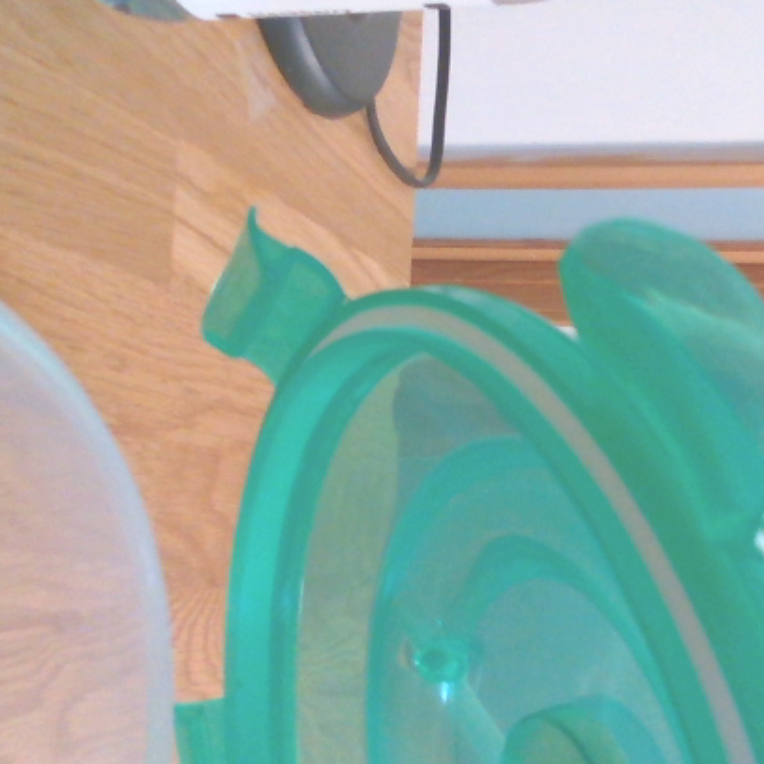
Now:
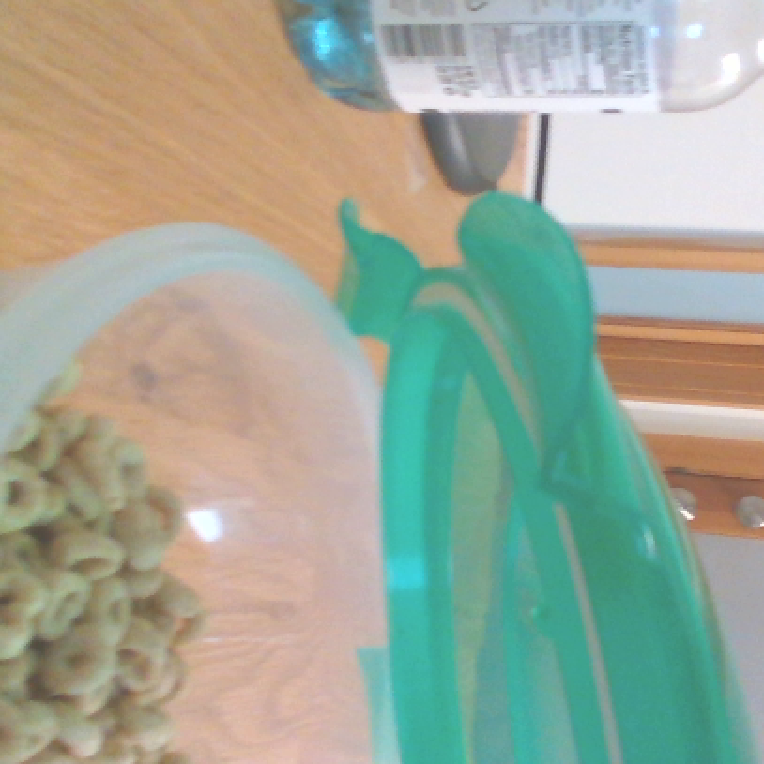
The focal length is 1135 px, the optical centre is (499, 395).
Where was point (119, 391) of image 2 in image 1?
out of view
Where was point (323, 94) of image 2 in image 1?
[106, 5]
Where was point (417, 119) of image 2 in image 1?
[256, 31]
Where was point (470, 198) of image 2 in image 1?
[341, 120]
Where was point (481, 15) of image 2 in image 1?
out of view
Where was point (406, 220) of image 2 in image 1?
[249, 150]
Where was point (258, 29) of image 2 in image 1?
out of view
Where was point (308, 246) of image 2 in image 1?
[99, 188]
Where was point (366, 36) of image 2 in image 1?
out of view
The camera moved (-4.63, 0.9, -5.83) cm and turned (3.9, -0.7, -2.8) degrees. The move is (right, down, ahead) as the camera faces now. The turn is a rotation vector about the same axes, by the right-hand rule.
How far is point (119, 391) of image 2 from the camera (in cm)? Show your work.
Same point in image 1: out of view, so can't triangulate
Estimated depth ≈ 30.3 cm
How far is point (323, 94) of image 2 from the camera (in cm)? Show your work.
Same point in image 1: (106, 5)
Lens distortion: small
Without the rotation = (106, 5) rotated by (-3.9, 0.7, 2.8) degrees = (147, 73)
Parallax in x = 147 - 323 = -176 px
Pixels from centre = 147 - 499 = -352 px
Depth = (focal length * move right - pixels from centre * move ahead) / parallax = (1135 * (-4.63) - (-352) * (-5.83)) / (-176) = (-5255.05 - 2052.16) / (-176) = -7307.21 / (-176) = 41.5 cm
